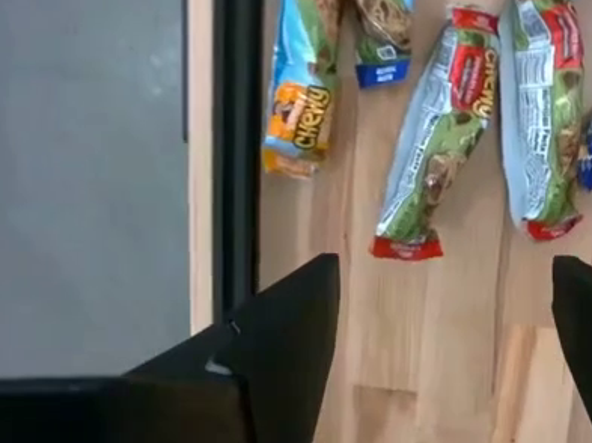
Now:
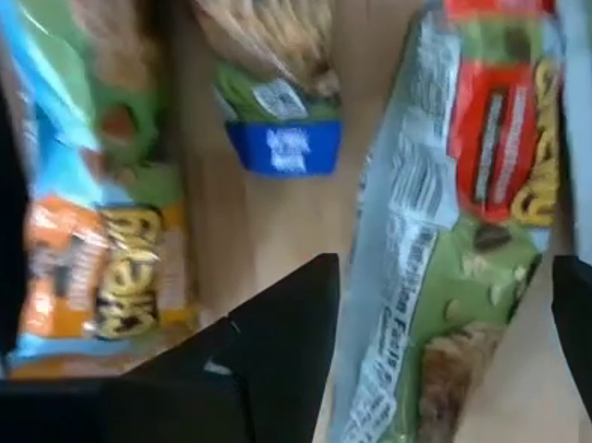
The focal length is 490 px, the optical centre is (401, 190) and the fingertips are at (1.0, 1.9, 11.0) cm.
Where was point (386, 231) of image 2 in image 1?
[420, 115]
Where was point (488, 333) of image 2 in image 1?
[456, 156]
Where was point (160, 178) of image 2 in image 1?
[332, 80]
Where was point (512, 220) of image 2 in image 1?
[472, 112]
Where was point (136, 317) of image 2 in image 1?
[309, 138]
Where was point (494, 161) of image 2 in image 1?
[466, 85]
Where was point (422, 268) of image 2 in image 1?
[433, 127]
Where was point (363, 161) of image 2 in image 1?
[412, 89]
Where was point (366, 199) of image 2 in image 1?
[413, 103]
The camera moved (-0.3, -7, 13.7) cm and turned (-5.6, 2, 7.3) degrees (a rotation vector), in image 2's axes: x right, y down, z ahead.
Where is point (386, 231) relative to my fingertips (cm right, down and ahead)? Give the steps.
In image 1: (420, 115)
Lens distortion: small
With the camera's turn undone = (420, 115) rotated by (5.6, -2, -7.3) degrees = (390, 64)
Shift in y = 64 − 231 = -167 px
Pixels from centre = 64 − 190 = -126 px
Depth = (focal length × move down − pixels from centre × move ahead) ÷ shift = (490 × (-7) − (-126) × 13.7) ÷ (-167) = (-3430 − (-1726.2)) ÷ (-167) = -1703.8 ÷ (-167) = 10.2 cm
Right of the camera = (x − centre x) × depth ÷ focal length = (386 − 401) × 10.2 ÷ 490 = -0.3 cm
Down from the camera = (y − centre y) × depth ÷ focal length = (231 − 190) × 10.2 ÷ 490 = 0.9 cm
From the fingertips = (right, down, depth) − fingertips = (-0.3, 0.9, 10.2) − (1.0, 1.9, 11.0) = (-1.3, -1.0, -0.8) cm
Would the fingertips close on that exact spot? maybe
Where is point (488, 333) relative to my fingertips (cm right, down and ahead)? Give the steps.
In image 1: (456, 156)
Lens distortion: small
With the camera's turn undone = (456, 156) rotated by (5.6, -2, -7.3) degrees = (431, 102)
Shift in y = 102 − 333 = -231 px
Pixels from centre = 102 − 190 = -88 px
Depth = (focal length × move down − pixels from centre × move ahead) ÷ shift = (490 × (-7) − (-88) × 13.7) ÷ (-231) = (-3430 − (-1205.6)) ÷ (-231) = -2224.4 ÷ (-231) = 9.6 cm
Right of the camera = (x − centre x) × depth ÷ focal length = (488 − 401) × 9.6 ÷ 490 = 1.7 cm
Down from the camera = (y − centre y) × depth ÷ focal length = (333 − 190) × 9.6 ÷ 490 = 2.8 cm
From the fingertips = (right, down, depth) − fingertips = (1.7, 2.8, 9.6) − (1.0, 1.9, 11.0) = (0.7, 0.9, -1.4) cm
Would the fingertips close on that exact spot? yes
